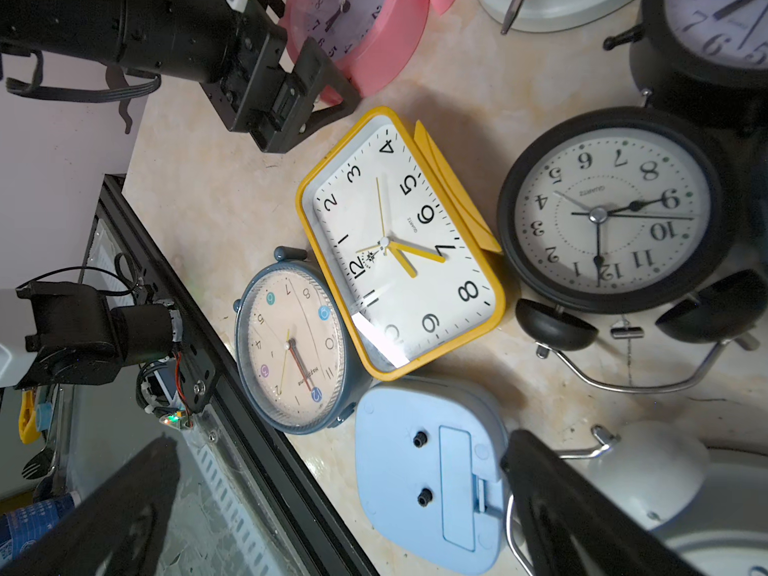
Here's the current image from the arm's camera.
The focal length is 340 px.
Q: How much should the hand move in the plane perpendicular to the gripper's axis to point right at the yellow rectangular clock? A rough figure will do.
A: right by 4 cm, then up by 0 cm
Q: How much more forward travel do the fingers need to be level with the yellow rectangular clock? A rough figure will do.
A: ~14 cm
